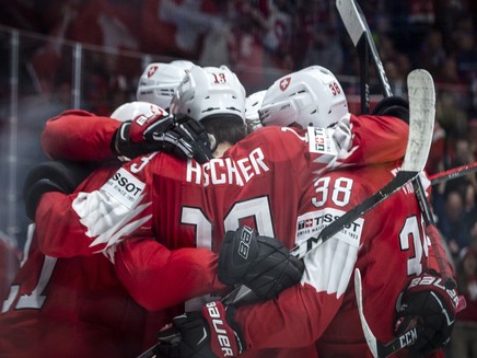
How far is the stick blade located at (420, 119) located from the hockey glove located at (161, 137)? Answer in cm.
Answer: 79.9 cm
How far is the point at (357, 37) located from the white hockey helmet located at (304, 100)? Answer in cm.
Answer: 25.9 cm
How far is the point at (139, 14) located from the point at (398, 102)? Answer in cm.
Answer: 89.5 cm
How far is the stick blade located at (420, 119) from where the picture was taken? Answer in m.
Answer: 4.340 m
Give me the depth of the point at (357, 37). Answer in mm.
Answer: 4641 mm
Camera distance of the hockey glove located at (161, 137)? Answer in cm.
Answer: 450.6 cm
